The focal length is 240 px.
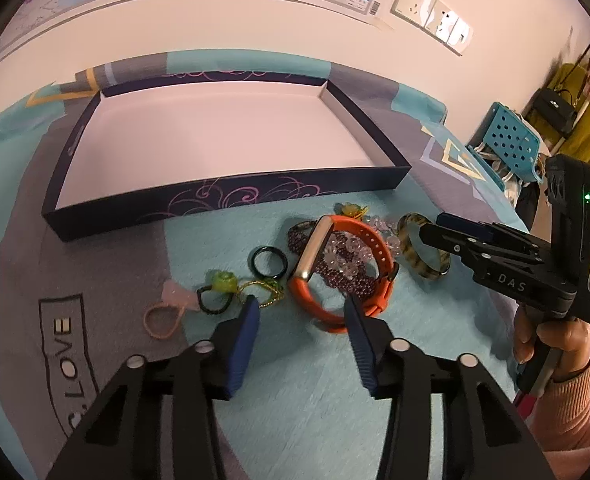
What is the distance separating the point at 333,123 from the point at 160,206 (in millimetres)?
222

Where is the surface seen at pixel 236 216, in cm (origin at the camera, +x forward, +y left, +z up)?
(16.0, 4.0, 1.6)

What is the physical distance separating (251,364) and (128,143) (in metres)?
0.20

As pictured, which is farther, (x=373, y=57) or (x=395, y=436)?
(x=373, y=57)

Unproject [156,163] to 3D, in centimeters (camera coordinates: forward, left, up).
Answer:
(16.3, 11.1, 6.0)

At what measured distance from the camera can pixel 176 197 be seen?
0.428 feet

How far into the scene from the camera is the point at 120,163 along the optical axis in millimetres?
153

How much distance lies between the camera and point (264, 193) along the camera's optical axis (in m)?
0.16

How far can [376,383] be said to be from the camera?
6.3cm

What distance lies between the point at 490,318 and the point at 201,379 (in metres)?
0.24

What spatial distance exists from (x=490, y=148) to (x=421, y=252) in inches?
31.60

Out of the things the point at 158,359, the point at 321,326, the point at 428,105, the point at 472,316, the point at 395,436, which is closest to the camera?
the point at 395,436

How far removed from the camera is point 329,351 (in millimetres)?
126

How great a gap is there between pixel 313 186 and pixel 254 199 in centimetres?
4.5

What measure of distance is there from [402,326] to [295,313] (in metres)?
0.07

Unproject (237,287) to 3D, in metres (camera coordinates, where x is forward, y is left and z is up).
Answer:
(0.130, 0.032, -0.027)

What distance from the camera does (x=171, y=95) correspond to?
21.4 cm

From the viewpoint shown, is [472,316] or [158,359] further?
[472,316]

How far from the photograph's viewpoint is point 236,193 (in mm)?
150

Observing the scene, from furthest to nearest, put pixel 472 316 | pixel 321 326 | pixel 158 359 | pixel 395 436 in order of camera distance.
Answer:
pixel 472 316, pixel 321 326, pixel 158 359, pixel 395 436

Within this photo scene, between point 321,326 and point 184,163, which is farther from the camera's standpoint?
point 184,163

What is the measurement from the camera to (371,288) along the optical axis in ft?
0.47

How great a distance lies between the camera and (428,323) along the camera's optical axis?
0.494ft
